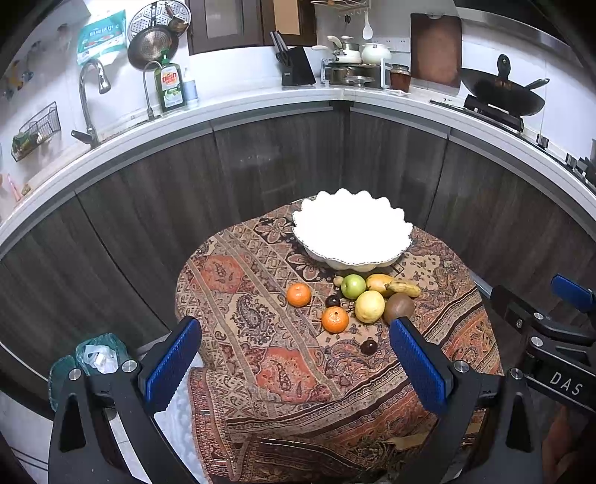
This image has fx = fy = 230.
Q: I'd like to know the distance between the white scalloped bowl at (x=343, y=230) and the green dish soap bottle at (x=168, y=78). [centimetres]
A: 89.7 cm.
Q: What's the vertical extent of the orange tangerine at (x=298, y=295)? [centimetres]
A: 3.1 cm.
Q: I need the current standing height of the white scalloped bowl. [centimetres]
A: 5.9 cm.
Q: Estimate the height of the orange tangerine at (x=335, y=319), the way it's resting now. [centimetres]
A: 3.3 cm.
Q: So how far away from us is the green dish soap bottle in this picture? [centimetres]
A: 61.3 cm.
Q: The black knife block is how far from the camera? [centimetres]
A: 88.6 cm.
